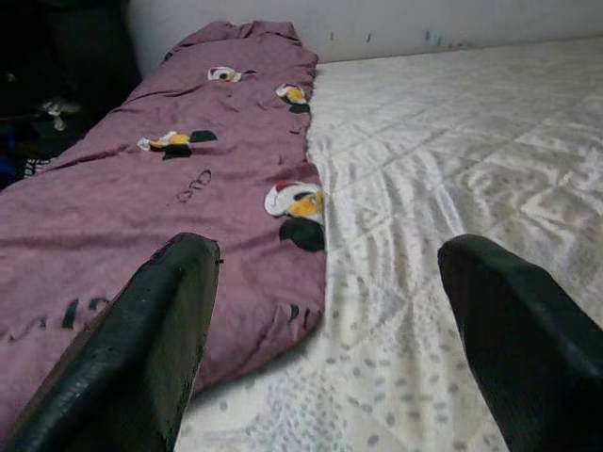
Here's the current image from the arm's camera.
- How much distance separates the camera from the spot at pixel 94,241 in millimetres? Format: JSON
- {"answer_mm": 398}
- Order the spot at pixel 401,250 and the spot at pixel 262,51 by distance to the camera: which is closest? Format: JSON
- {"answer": "spot at pixel 401,250"}
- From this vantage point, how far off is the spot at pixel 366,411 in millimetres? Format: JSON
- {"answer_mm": 237}
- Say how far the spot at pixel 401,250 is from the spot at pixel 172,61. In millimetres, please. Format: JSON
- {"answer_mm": 964}
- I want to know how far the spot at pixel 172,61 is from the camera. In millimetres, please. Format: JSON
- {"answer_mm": 1079}
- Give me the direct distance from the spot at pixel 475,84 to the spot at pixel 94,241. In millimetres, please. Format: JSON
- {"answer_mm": 814}
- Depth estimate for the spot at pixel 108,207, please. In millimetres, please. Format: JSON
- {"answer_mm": 472}
